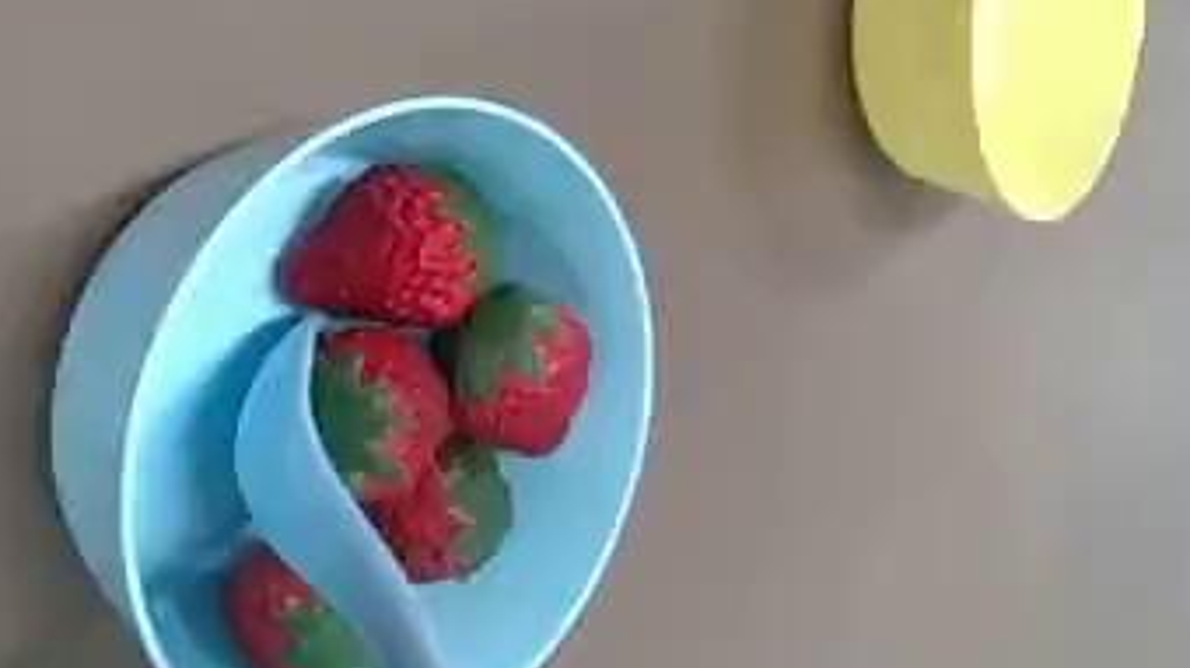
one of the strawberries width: 3.3 centimeters
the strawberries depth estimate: 24.0 centimeters
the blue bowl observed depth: 19.2 centimeters
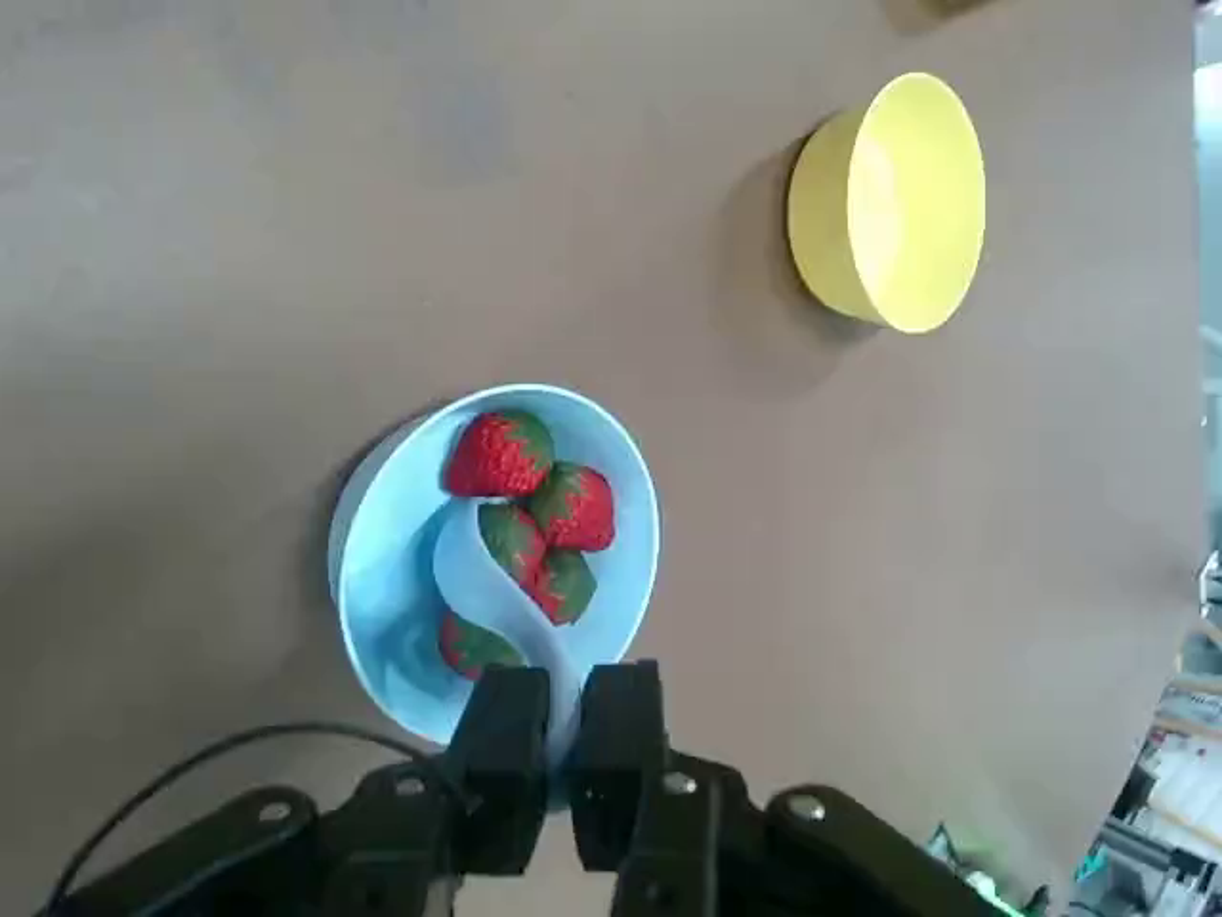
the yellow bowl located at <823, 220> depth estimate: 33.8 centimeters
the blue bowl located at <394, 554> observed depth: 25.4 centimeters
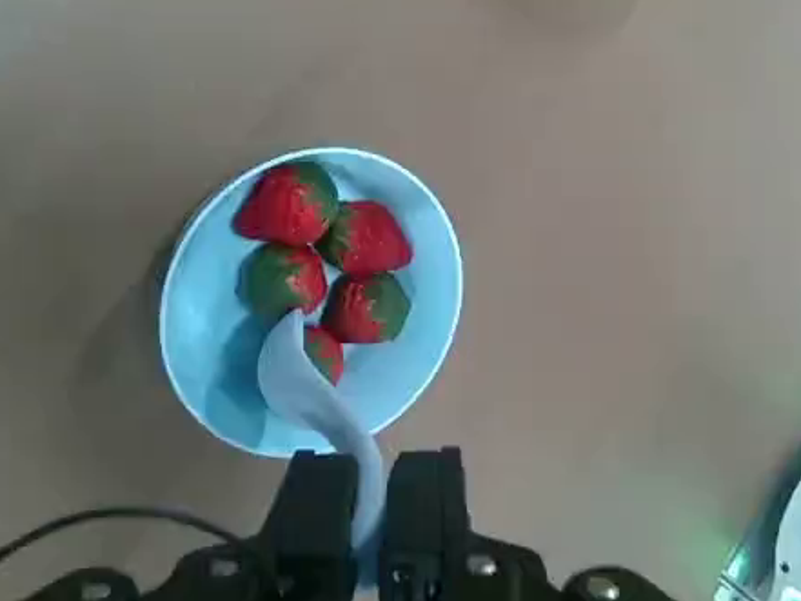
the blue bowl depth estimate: 27.1 centimeters
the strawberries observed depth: 27.6 centimeters
